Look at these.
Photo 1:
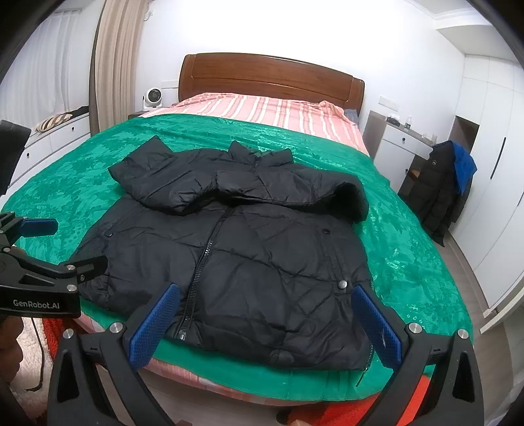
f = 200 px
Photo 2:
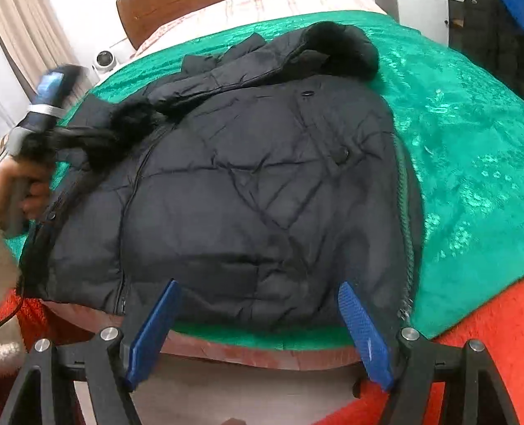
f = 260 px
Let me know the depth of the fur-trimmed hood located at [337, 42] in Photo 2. 31.6 cm
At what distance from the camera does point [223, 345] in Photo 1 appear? 20.2 cm
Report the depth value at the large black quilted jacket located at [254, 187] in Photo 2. 20.3 cm
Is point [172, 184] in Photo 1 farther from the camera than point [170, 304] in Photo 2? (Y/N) Y
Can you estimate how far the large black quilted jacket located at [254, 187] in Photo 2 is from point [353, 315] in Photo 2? 13.5 cm
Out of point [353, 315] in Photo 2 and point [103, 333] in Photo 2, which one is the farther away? point [353, 315] in Photo 2
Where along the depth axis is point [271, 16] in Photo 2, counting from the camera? 112.4 cm
